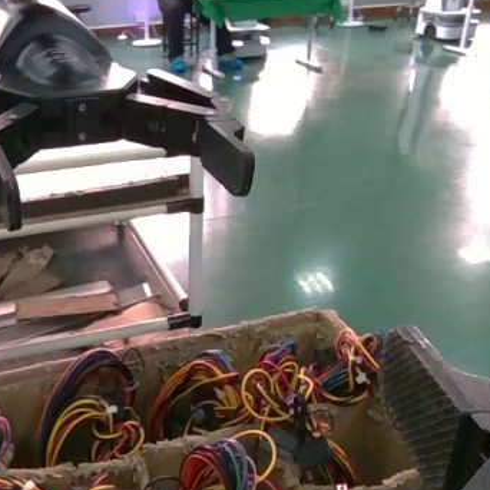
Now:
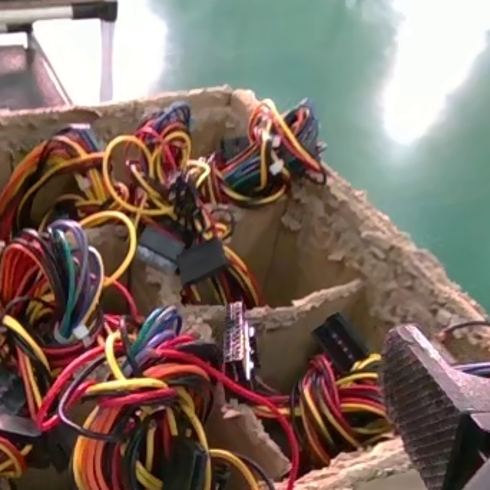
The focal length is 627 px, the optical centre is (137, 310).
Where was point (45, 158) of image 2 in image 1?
[190, 375]
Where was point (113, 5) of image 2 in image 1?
[200, 201]
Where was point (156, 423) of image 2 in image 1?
out of view
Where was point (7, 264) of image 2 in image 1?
[188, 466]
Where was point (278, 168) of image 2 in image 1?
[362, 379]
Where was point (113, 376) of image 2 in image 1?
out of view
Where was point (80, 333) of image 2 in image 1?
out of view
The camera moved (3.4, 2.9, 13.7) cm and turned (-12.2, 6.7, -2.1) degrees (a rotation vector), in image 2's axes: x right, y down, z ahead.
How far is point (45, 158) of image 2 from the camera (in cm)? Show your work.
Same point in image 1: (190, 375)
Lens distortion: small
Without the rotation = (190, 375) rotated by (12.2, -6.7, 2.1) degrees = (116, 241)
Disparity in y = 241 − 158 = 83 px
Pixels from centre = 241 − 310 = -69 px
Depth = (focal length × move down − pixels from centre × move ahead) ÷ disparity = (627 × 2.9 − (-69) × 13.7) ÷ 83 = (1818.3 − (-945.3)) ÷ 83 = 2763.6 ÷ 83 = 33.3 cm
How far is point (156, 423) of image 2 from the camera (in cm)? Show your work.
Same point in image 1: out of view, so can't triangulate
Estimated depth ≈ 17.1 cm
